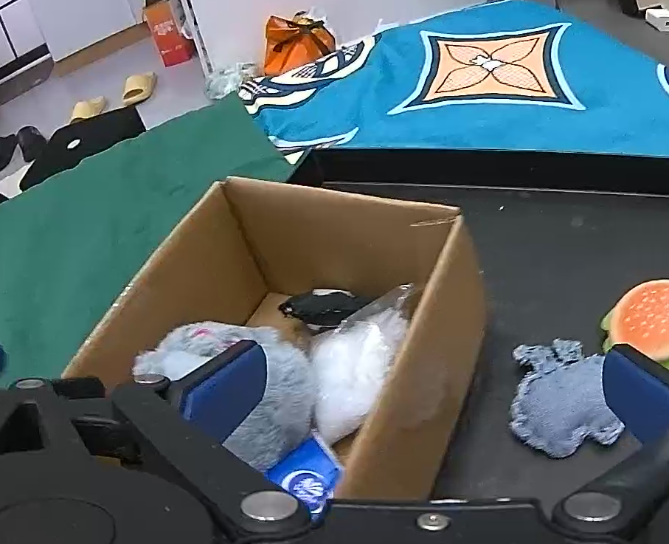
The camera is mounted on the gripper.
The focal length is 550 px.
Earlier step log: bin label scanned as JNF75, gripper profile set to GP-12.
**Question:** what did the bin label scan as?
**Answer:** The bin label scanned as JNF75.

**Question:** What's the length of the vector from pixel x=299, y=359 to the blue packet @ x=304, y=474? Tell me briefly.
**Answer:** 57 millimeters

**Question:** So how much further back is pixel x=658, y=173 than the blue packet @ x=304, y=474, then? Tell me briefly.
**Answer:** Pixel x=658, y=173 is farther by 85 millimeters.

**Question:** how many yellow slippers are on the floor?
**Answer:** There are two yellow slippers on the floor.

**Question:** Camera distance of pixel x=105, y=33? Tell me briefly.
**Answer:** Close to 2437 millimeters.

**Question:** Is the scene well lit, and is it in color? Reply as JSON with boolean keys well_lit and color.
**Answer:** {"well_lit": true, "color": true}

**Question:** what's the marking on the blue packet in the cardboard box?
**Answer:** white circular emblem

